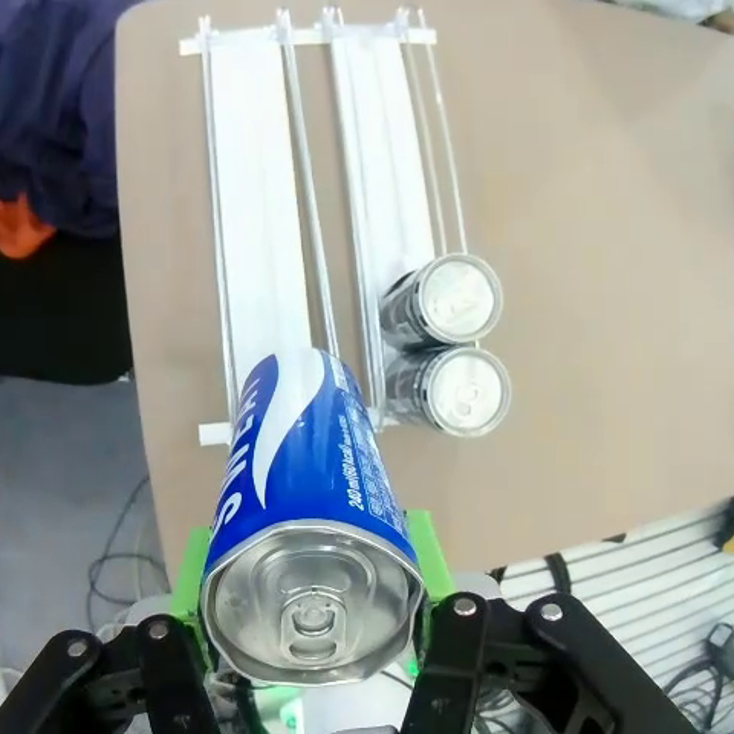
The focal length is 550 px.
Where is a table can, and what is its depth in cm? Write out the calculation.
Location: (451, 389)
Opposite edges: (448, 347), (448, 433)
Apparent span = 433 - 347 = 86 px
Actual span: about 5.2 cm
Distance from the camera = focal length * actual span / apparent span = 550 * 5.2 / 86 = 33.3 cm
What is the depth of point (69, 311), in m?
0.945
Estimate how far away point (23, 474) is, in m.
1.358
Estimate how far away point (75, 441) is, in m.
1.362
